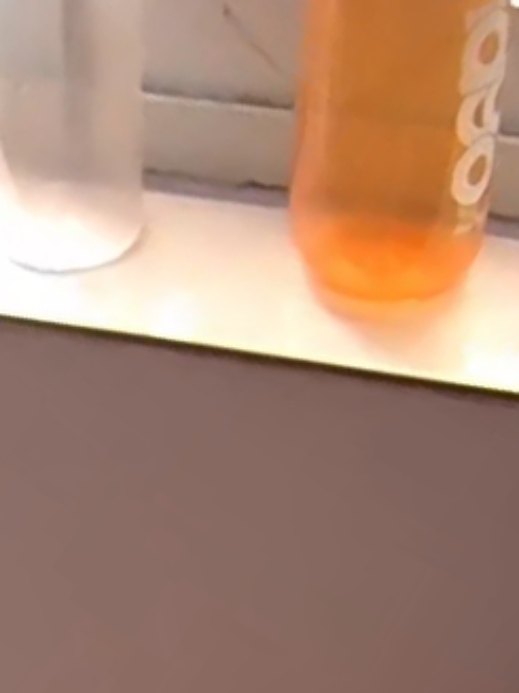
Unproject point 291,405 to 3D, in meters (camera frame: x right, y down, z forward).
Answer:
(0.012, 0.023, 0.494)

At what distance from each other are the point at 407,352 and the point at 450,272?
4.8 cm

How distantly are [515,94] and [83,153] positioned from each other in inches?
6.64

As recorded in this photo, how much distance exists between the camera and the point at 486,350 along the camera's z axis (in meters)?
0.44

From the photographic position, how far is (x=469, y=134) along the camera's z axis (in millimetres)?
416

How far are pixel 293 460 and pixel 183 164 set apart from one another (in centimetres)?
13.1

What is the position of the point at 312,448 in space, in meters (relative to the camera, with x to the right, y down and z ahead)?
(0.021, 0.040, 0.504)

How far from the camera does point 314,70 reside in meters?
0.47

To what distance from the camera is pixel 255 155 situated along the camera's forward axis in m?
0.52

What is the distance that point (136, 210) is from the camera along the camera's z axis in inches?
19.84

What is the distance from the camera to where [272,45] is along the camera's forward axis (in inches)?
19.92

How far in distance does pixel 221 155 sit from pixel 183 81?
35 millimetres

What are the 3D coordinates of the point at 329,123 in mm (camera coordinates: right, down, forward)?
(26, -84, 483)

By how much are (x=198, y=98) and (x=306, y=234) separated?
0.307 feet

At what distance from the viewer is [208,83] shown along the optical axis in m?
0.53

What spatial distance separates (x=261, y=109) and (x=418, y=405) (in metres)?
0.14

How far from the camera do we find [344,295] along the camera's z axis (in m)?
0.46

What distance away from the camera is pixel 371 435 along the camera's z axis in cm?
48.7
